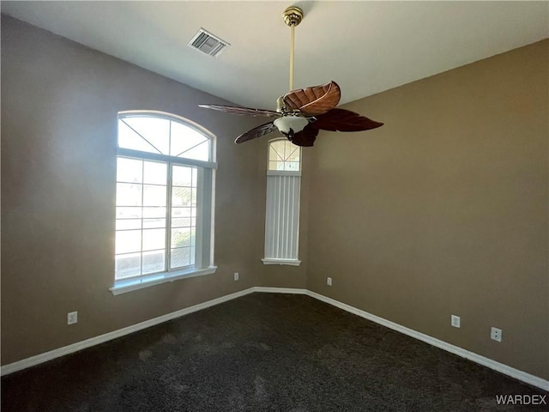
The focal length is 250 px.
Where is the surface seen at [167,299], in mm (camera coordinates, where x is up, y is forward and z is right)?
(-1145, 3002, -1301)

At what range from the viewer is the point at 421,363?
230cm

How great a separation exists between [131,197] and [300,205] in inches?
92.2

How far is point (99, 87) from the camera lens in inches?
95.2

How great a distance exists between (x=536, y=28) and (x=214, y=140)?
330cm

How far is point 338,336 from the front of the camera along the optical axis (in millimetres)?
2729

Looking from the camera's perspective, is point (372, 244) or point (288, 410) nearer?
point (288, 410)

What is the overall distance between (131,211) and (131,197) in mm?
152

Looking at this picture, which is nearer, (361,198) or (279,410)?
(279,410)

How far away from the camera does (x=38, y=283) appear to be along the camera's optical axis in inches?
84.3

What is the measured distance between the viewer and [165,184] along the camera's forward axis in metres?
3.02

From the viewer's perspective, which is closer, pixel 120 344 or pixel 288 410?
pixel 288 410

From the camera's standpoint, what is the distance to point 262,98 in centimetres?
338

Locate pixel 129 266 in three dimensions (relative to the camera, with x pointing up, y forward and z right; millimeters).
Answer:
(-678, 2762, -1630)

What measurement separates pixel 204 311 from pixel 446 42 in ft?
12.6

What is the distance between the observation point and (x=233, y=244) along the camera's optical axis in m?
3.71

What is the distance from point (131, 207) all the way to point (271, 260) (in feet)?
7.03

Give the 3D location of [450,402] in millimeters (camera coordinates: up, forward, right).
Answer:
(-1477, 1849, 1323)

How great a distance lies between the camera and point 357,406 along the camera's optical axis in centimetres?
179

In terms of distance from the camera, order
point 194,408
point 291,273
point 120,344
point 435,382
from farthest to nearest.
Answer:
point 291,273, point 120,344, point 435,382, point 194,408

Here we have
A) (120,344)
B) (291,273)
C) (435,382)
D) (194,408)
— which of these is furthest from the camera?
(291,273)

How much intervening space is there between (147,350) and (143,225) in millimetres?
1290

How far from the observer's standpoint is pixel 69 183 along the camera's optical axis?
227 centimetres
